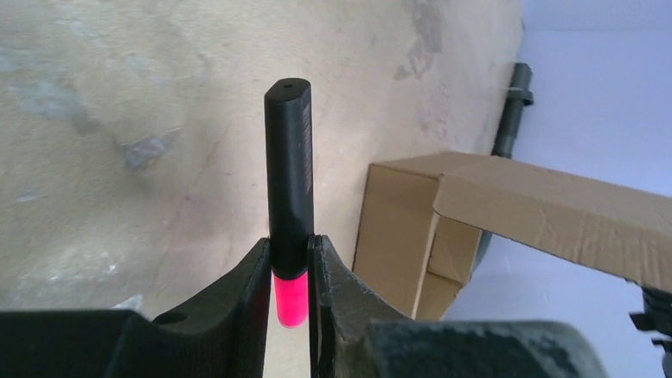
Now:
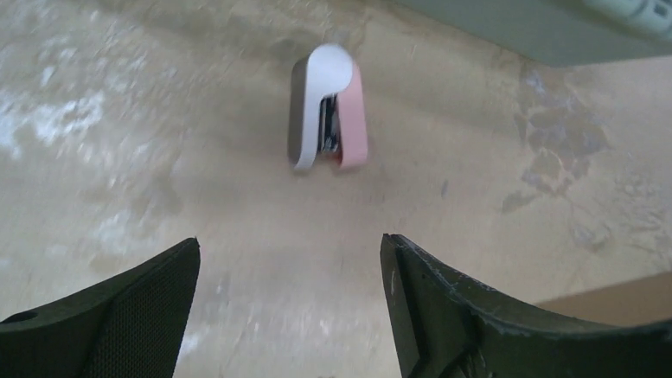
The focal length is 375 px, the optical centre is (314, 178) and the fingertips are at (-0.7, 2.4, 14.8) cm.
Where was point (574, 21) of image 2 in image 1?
out of view
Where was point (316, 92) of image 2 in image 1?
out of view
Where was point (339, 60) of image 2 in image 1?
out of view
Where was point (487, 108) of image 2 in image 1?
out of view
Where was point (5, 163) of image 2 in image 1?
out of view
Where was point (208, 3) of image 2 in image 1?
out of view
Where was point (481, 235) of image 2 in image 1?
[382, 94]
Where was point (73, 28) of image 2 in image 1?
out of view
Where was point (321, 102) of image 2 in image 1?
out of view
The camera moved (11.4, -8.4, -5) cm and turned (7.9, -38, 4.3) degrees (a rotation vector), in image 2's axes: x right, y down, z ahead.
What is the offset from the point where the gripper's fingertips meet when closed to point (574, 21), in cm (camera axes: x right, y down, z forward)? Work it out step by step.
In image 1: out of view, so can't triangulate
Estimated depth ≈ 17.6 cm
Right of the camera ≈ 12.4 cm
Down from the camera ≈ -7.5 cm
From the fingertips = (right, down, depth) − fingertips = (12.4, -7.5, 17.6) − (-0.7, 2.4, 14.8) = (13.1, -9.9, 2.8) cm
Would the fingertips close on that exact spot? no
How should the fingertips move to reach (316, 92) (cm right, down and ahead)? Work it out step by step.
In image 1: out of view, so can't triangulate
Estimated depth ≈ 19.3 cm
Right of the camera = (x − centre x) × depth ÷ focal length = (316 − 314) × 19.3 ÷ 375 = 0.1 cm
Down from the camera = (y − centre y) × depth ÷ focal length = (92 − 178) × 19.3 ÷ 375 = -4.4 cm
From the fingertips = (right, down, depth) − fingertips = (0.1, -4.4, 19.3) − (-0.7, 2.4, 14.8) = (0.8, -6.8, 4.5) cm
Would the fingertips close on that exact spot? no
